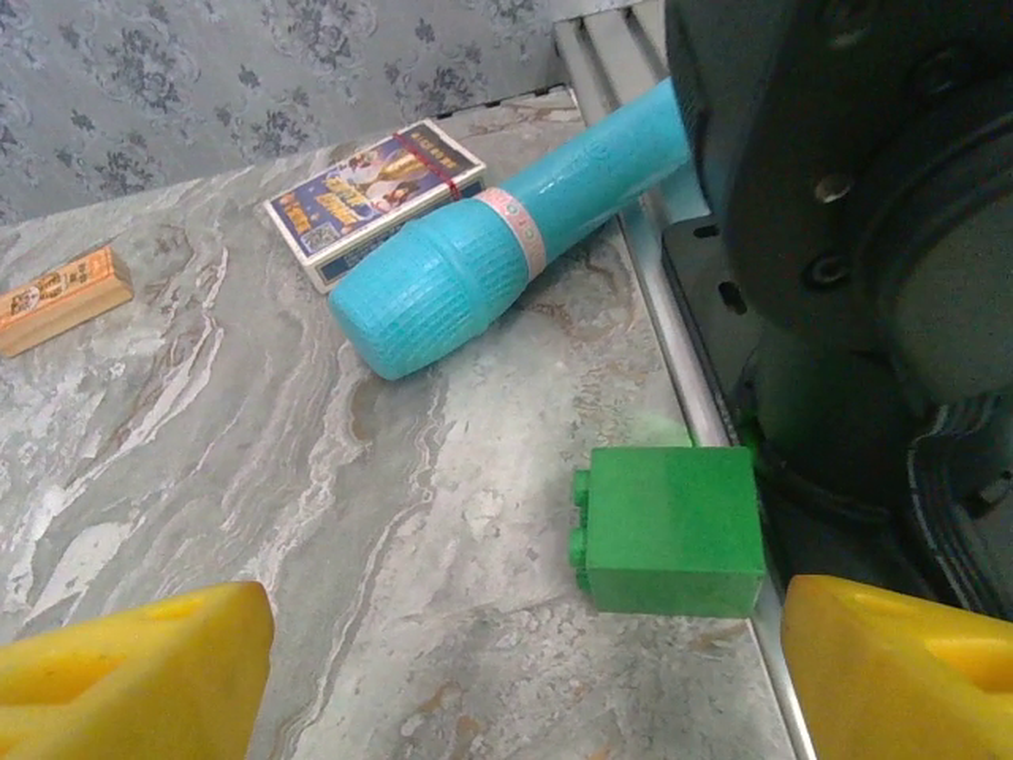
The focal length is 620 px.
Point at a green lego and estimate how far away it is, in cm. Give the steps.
Location: (667, 542)
Edges: (573, 532), (760, 532)
Size in the image = 760 − 573 = 187 px
Actual size ≈ 4.2 cm
Distance = focal length × actual size ÷ size in the image = 620 × 4.2 ÷ 187 = 13.9 cm
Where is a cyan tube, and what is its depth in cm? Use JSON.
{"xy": [434, 285], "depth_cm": 19.6}
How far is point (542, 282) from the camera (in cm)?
24.2
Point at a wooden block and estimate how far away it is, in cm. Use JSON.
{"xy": [68, 296], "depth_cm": 27.6}
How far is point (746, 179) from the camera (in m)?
0.077
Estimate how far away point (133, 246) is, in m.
0.316
